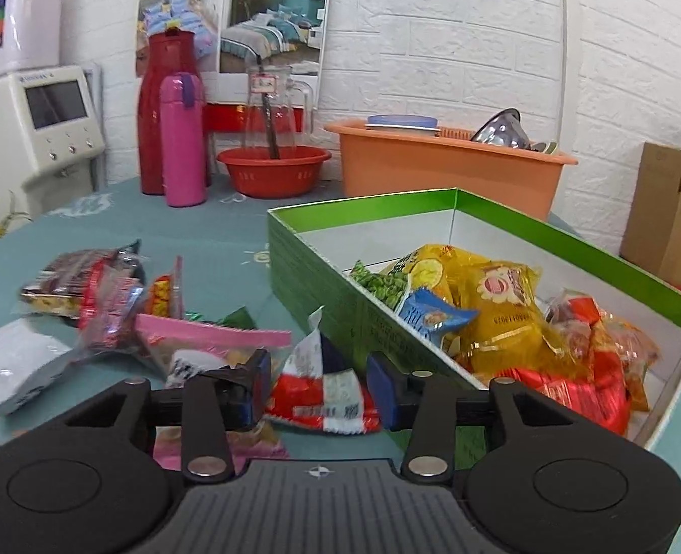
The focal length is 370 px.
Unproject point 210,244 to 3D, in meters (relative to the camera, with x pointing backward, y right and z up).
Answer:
(-0.386, -0.140, 0.034)

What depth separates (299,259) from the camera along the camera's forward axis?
234 millimetres

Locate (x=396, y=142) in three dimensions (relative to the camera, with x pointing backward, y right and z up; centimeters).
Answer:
(-38.9, 6.3, 14.6)

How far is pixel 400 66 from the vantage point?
22.49 inches

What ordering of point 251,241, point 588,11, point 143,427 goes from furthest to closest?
point 588,11 → point 251,241 → point 143,427

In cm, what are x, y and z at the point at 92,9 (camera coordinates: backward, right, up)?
(-54.1, -55.3, 60.4)

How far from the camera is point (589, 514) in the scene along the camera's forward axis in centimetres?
3.9

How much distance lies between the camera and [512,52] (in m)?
0.525

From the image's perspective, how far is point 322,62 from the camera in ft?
1.852

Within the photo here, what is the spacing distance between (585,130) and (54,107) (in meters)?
1.038

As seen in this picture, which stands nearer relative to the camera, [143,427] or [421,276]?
[143,427]

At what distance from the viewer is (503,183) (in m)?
0.392

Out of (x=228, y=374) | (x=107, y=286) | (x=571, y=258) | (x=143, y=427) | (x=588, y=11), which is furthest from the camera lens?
(x=588, y=11)

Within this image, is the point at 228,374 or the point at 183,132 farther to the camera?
the point at 183,132

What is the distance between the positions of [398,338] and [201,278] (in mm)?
225

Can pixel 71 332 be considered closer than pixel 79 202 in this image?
Yes

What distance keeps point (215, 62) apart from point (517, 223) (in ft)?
1.913

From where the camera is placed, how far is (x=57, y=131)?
1.764 ft

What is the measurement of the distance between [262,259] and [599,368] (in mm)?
302

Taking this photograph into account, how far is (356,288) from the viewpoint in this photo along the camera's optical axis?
177mm

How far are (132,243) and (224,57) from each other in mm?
412

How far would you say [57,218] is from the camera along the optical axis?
46.8cm

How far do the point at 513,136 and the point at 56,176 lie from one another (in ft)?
2.642
